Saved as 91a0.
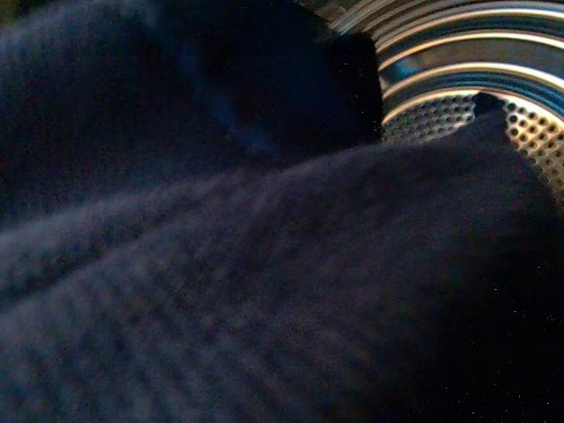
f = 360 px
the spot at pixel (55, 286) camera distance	6.0cm
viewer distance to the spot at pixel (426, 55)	45.3cm
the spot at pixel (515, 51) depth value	40.3cm
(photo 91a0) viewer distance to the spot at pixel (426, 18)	43.5cm
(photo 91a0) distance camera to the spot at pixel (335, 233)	6.6cm
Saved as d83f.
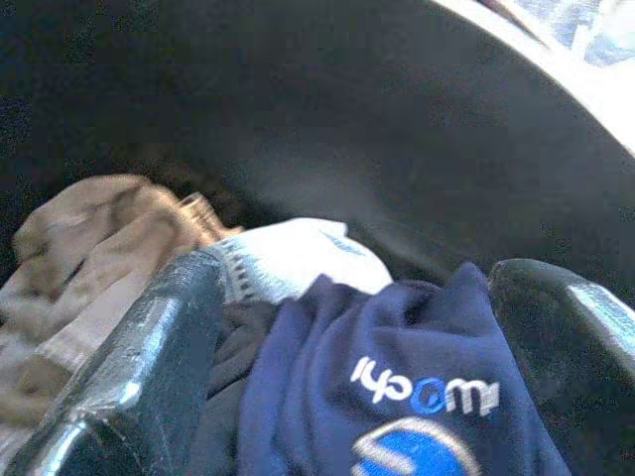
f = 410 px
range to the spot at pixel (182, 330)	7.0cm
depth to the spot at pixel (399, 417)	12.3cm
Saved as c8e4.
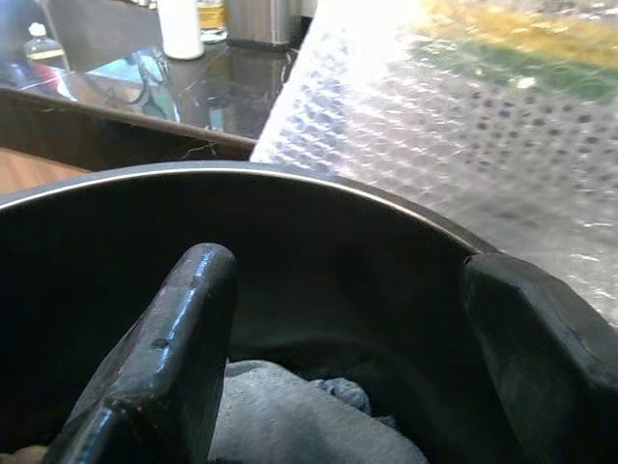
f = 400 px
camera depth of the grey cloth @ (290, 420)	24.2cm
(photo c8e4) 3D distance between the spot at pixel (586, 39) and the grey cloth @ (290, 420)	24.0cm
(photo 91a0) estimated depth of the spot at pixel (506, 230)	6.6cm
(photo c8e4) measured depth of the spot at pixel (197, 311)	6.9cm
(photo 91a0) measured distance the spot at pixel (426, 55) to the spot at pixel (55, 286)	49.7cm
